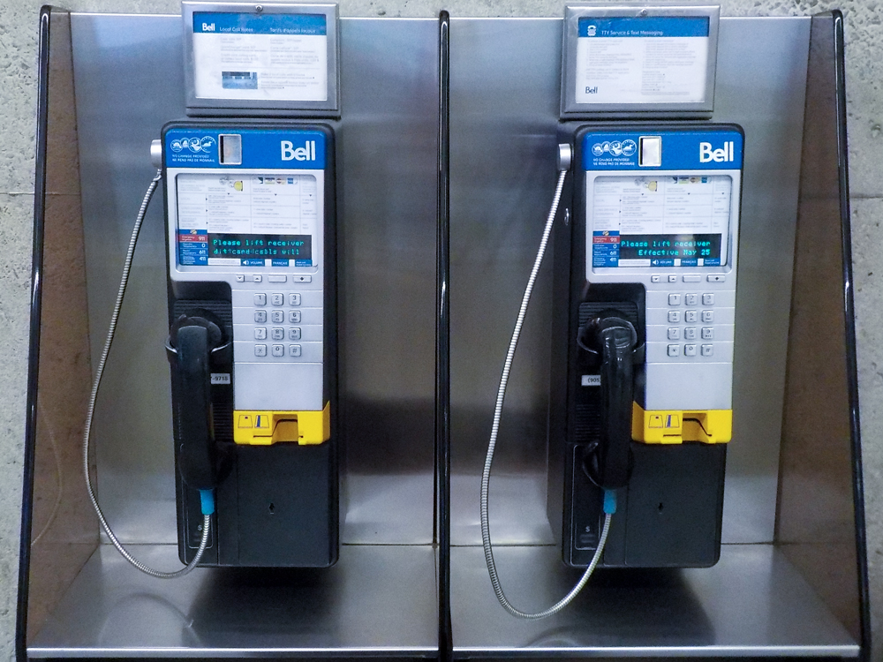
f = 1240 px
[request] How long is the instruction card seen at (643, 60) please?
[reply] ~0.17 meters
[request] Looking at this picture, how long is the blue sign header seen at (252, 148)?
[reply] ~0.19 meters
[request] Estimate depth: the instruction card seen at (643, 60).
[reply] ~1.59 meters
